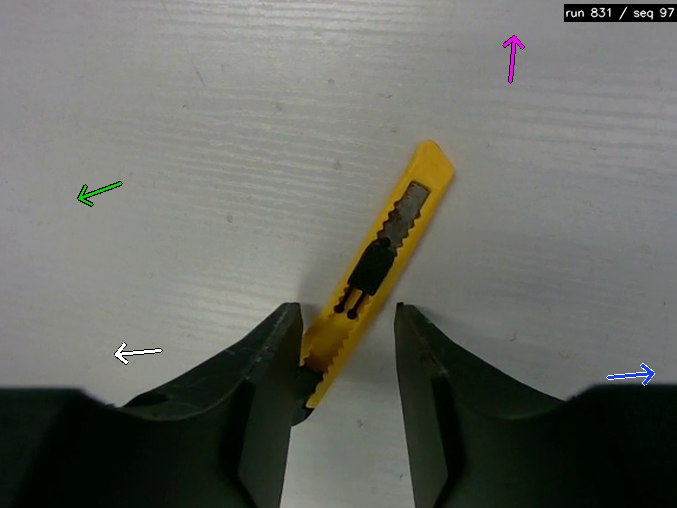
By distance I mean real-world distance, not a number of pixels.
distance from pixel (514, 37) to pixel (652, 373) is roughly 110 mm
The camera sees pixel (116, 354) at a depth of 171 mm.
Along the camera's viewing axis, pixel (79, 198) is 159 mm out.
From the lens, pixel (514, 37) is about 127 mm away.
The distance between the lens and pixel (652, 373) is 142 mm.
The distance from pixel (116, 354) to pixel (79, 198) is 58 mm.
